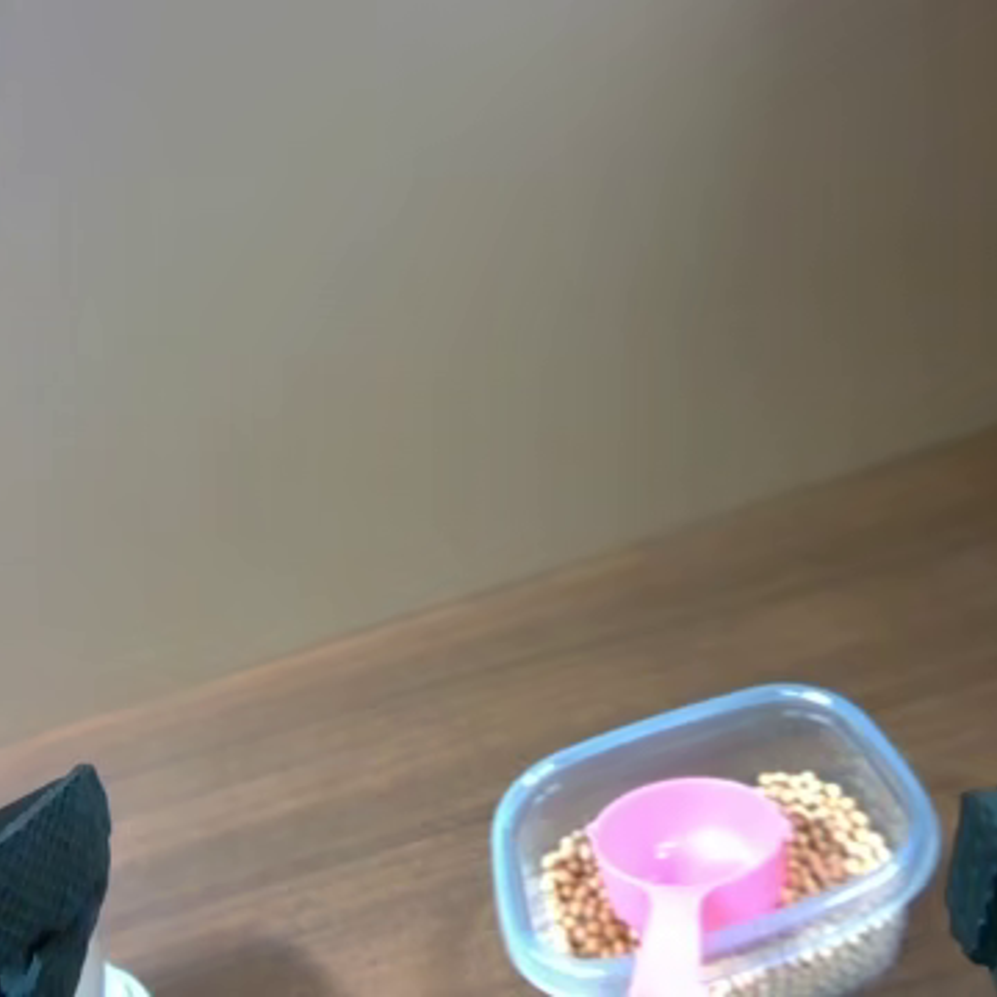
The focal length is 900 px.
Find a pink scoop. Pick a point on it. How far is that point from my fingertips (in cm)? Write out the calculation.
Where the fingertips would meet: pixel (542, 827), depth ≈ 9.5 cm
Pink scoop: pixel (693, 834), depth ≈ 37.2 cm
Ahead = object depth - fingertip depth = 37.2 - 9.5 = 27.7 cm
Right of the fingertips ≈ 6.2 cm
Down from the fingertips ≈ 10.5 cm
Distance = sqrt(ahead^2 + right^2 + down^2) = sqrt(27.7^2 + 6.2^2 + 10.5^2) = 30.3 cm
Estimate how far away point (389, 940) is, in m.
0.416
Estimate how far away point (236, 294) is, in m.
0.576
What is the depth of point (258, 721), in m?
0.608
